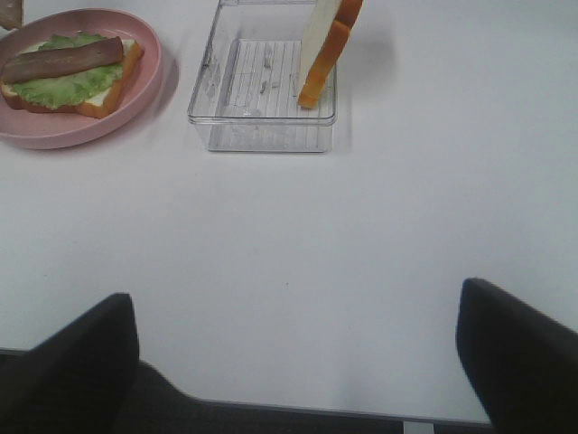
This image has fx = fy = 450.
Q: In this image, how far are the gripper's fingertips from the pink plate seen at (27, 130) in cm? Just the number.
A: 43.4
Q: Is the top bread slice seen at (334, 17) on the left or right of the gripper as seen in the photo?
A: right
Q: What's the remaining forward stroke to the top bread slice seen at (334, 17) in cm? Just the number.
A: 30.2
